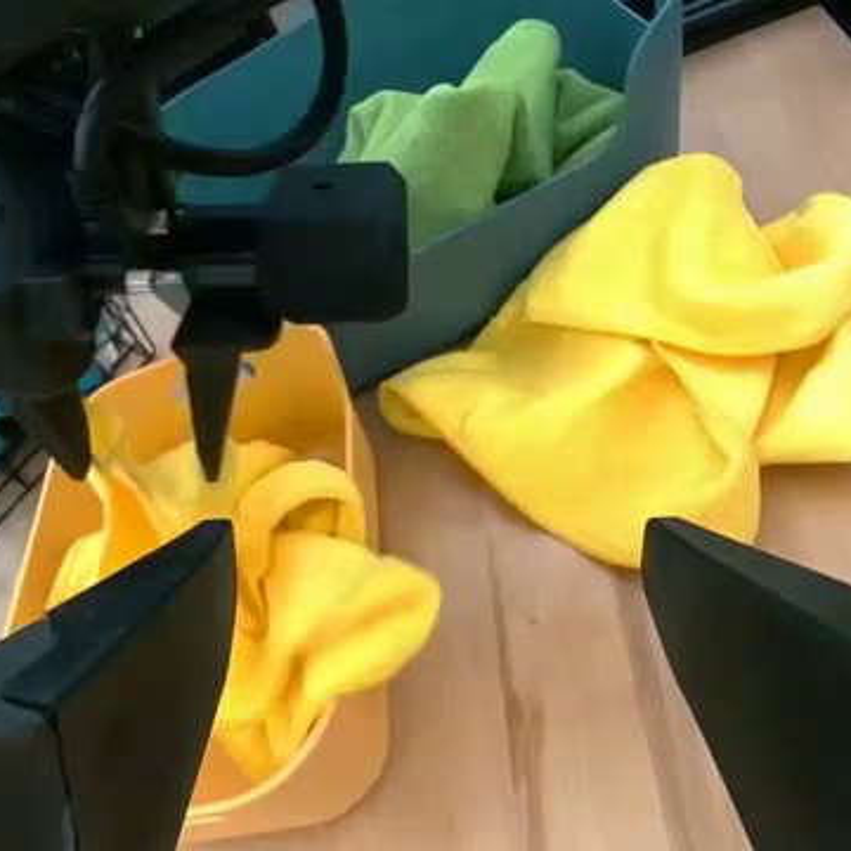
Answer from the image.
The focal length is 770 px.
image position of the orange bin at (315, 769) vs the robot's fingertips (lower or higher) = lower
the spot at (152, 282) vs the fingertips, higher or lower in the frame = higher
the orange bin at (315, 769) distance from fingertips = 17.7 centimeters
